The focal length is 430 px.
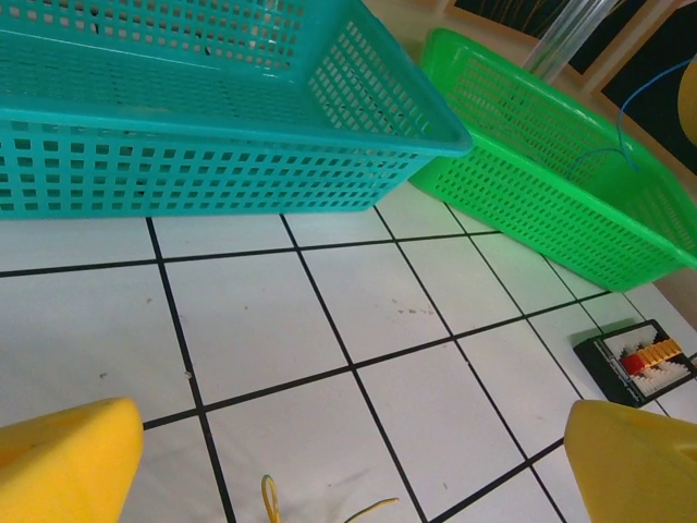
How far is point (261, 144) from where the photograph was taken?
0.248 m

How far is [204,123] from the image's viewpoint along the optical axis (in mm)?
205

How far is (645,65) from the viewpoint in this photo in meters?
0.612

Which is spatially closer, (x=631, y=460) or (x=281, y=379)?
(x=631, y=460)

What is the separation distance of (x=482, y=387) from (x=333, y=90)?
31.3 centimetres

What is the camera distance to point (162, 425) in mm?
214

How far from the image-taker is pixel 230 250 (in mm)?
301

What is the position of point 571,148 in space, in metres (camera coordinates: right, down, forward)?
(0.314, -0.161, 0.598)

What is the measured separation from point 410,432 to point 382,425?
0.064 feet

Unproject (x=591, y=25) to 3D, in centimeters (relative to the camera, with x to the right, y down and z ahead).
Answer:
(37.6, -36.5, 65.4)

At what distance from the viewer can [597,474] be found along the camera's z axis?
0.084 metres

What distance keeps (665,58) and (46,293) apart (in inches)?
30.19

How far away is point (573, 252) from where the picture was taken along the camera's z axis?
17.81 inches

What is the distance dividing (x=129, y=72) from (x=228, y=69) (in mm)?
98

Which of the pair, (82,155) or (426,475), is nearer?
(82,155)

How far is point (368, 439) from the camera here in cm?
25.7

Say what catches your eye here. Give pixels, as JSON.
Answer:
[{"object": "green basket", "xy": [545, 163]}, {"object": "blue cable", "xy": [619, 124]}]
